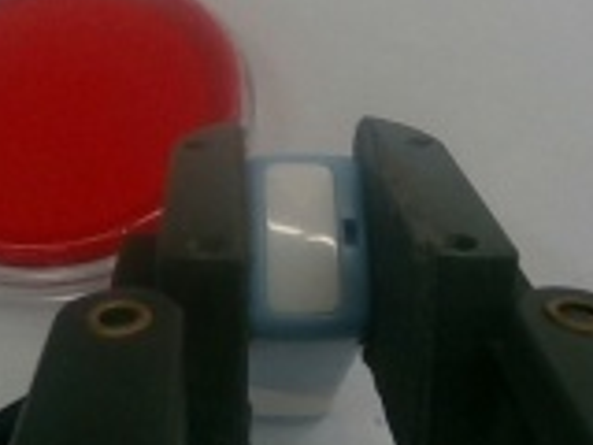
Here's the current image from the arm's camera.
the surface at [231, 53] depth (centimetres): 16.5
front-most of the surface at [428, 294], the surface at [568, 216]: surface at [428, 294]
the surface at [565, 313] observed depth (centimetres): 7.3
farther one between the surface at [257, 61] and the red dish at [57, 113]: surface at [257, 61]
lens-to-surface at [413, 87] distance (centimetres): 18.5
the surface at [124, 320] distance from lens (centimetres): 7.1
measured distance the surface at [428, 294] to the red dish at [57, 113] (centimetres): 11.0
